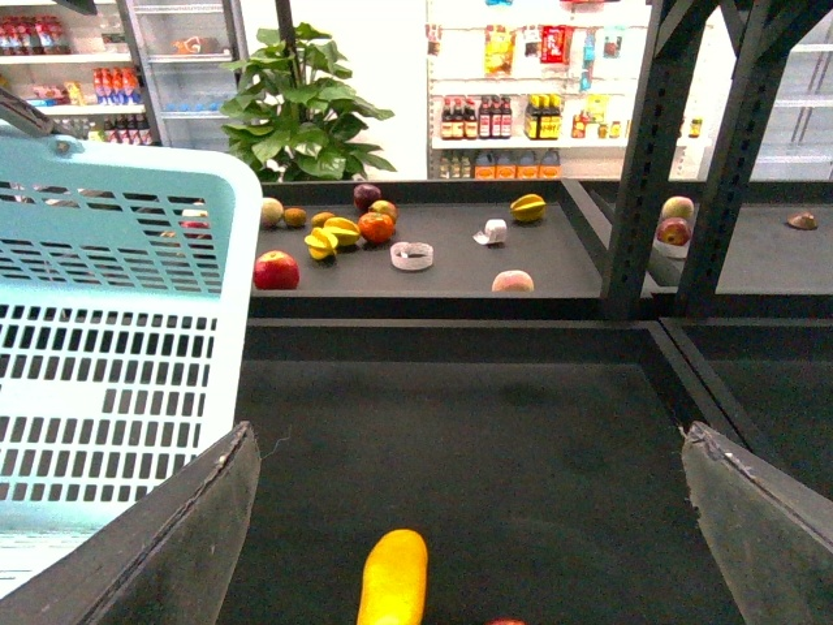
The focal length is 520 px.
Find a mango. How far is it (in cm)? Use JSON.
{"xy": [393, 580], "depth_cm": 48.0}
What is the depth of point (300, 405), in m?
0.765
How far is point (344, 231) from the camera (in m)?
1.248
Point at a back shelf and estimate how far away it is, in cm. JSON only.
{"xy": [443, 280], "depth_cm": 109.5}
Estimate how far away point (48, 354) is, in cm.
46.1
